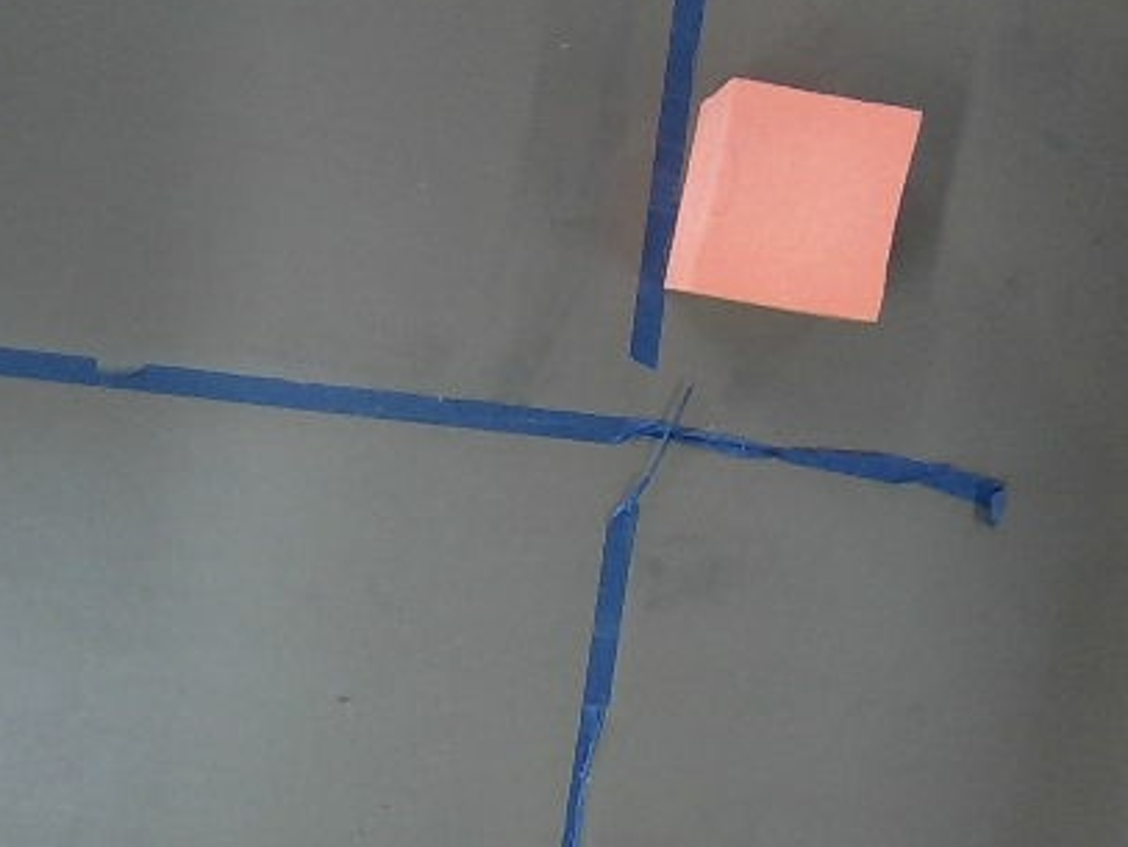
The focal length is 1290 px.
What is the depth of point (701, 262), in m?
0.385
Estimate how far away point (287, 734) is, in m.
0.474
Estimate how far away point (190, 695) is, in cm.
47.0
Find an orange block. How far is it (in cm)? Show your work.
Pixel: (798, 170)
Opposite edges: (773, 308), (813, 92)
Apparent span = √((813 - 773)² + (308 - 92)²) = 220 px
Physical span ≈ 6.3 cm
Distance from the camera = focal length × physical span / apparent span = 1290 × 6.3 / 220 = 36.9 cm
